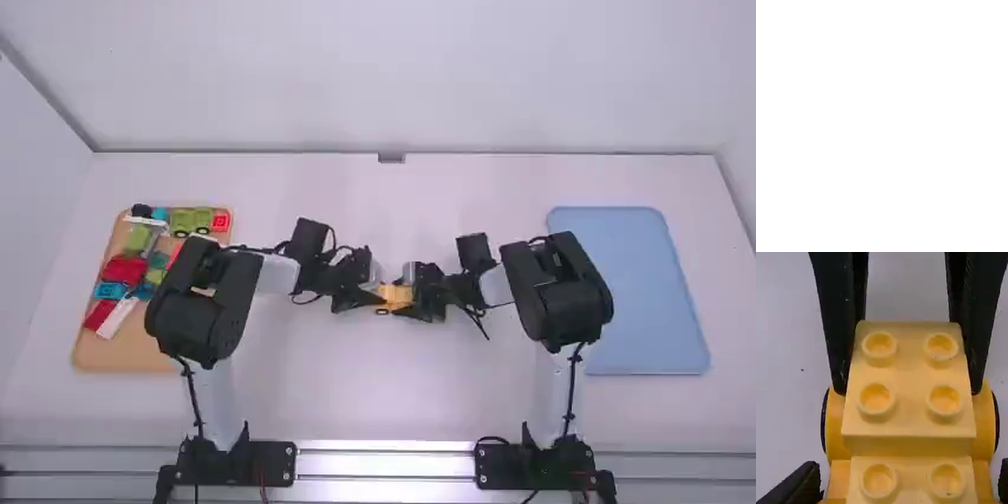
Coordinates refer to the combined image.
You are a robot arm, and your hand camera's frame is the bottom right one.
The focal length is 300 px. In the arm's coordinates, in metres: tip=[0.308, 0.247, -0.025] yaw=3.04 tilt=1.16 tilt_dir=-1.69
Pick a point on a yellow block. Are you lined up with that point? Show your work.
Yellow block: at (909, 377)
Spot straight below the gripper: (913, 477)
Error right in the picture ≈ -0.003 m
Error up in the picture ≈ 0.015 m
Picture right, in the arm's axes = (cos(yaw), sin(yaw)) = (cos(3.04), sin(3.04)) = (-0.995, 0.101)
Picture up, in the arm's axes = (-sin(yaw), cos(yaw)) = (-0.101, -0.995)
Move = error right × picture right + error up × picture up = -0.003 × (-0.995, 0.101) + 0.015 × (-0.101, -0.995) = (0.001, -0.015) m
Goal = tip + move = (0.308, 0.247) + (0.001, -0.015) = (0.309, 0.232) m
Length of the move = √(0.001² + (-0.015)²) = 0.015 m
Lined up (within 0.02 m)? 0.015 < 0.02, so yes
